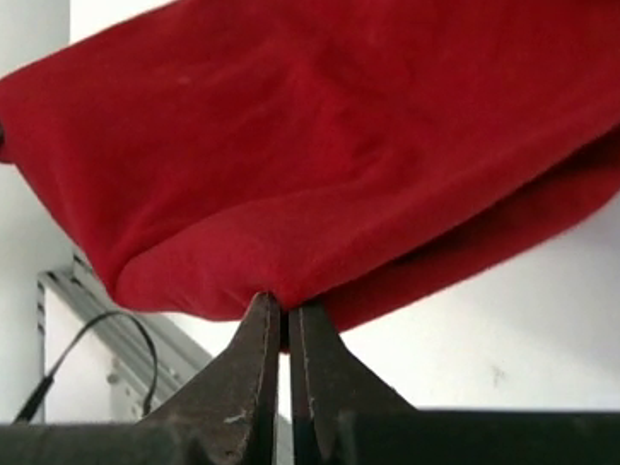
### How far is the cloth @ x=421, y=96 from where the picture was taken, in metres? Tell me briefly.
The cloth @ x=421, y=96 has a depth from the camera of 0.308 m.

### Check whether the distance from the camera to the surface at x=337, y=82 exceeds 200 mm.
yes

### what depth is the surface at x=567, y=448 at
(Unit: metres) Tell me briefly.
Looking through the camera, the surface at x=567, y=448 is about 0.034 m away.

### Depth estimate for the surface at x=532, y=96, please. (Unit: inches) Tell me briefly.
In camera coordinates, the surface at x=532, y=96 has a depth of 10.5 in.

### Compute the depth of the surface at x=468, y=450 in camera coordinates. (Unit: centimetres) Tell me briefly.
In camera coordinates, the surface at x=468, y=450 has a depth of 3.4 cm.

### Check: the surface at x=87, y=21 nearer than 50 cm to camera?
no

